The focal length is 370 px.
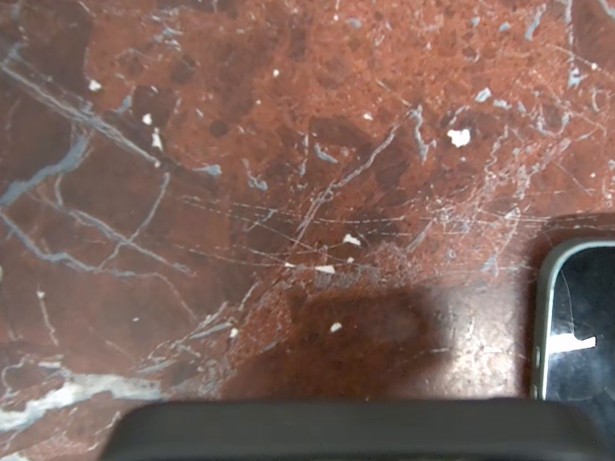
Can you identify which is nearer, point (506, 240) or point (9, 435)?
point (506, 240)

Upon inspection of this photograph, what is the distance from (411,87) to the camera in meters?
0.102

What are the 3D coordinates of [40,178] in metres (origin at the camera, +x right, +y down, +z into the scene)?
(-0.073, -0.014, 0.116)

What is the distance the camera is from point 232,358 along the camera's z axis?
0.392 ft

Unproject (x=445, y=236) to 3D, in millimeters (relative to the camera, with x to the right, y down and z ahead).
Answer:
(42, 2, 108)

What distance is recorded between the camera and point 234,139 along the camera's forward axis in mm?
109

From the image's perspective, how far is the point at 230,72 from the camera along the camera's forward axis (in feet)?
0.350

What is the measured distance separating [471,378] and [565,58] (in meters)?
0.094

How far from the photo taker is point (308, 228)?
111 millimetres

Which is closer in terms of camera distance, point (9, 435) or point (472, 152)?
point (472, 152)

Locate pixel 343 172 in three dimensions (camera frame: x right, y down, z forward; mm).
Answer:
(11, -16, 108)

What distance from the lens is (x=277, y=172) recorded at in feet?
0.360

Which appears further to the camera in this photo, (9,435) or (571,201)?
(9,435)

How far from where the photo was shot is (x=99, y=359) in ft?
0.405

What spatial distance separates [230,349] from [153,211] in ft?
0.145

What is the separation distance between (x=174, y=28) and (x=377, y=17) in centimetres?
5.5

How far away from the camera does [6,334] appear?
12.5 cm

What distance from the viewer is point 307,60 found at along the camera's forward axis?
0.342 feet

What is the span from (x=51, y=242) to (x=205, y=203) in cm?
4.5

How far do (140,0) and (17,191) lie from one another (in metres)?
0.060
